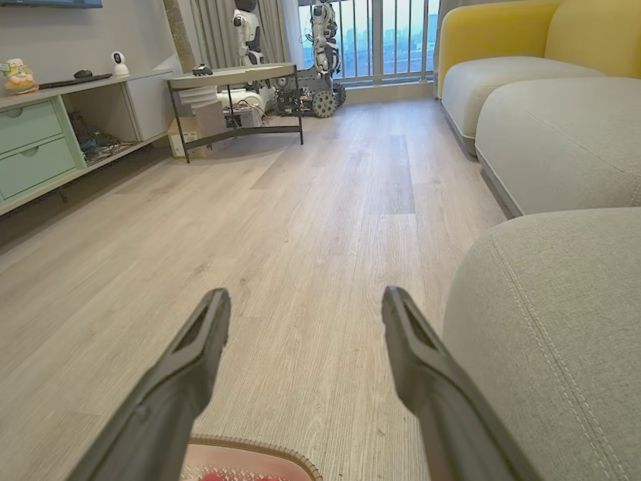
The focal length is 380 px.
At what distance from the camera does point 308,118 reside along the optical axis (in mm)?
3194

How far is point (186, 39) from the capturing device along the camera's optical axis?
2.735 m

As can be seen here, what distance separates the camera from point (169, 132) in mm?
2339

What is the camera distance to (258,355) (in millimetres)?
827

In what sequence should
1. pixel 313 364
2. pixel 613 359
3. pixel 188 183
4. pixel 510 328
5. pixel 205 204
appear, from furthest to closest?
1. pixel 188 183
2. pixel 205 204
3. pixel 313 364
4. pixel 510 328
5. pixel 613 359

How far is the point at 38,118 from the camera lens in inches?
58.62

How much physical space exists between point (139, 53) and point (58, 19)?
2.134 feet

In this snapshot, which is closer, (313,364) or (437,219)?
(313,364)

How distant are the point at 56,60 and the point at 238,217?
4.906 feet

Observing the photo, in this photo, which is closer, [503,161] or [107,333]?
[107,333]

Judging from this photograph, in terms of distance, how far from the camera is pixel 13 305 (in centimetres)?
109.6

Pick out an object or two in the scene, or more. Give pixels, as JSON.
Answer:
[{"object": "side table", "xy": [231, 74]}]

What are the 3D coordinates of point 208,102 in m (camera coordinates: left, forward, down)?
(0.695, 2.364, -0.854)

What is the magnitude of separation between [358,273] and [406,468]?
549mm

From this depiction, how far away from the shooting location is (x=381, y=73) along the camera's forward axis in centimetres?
376.0

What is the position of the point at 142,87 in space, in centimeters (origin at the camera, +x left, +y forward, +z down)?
(99.3, 210.5, -85.2)

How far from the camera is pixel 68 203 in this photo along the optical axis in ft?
6.225

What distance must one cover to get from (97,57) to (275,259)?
200.5 cm
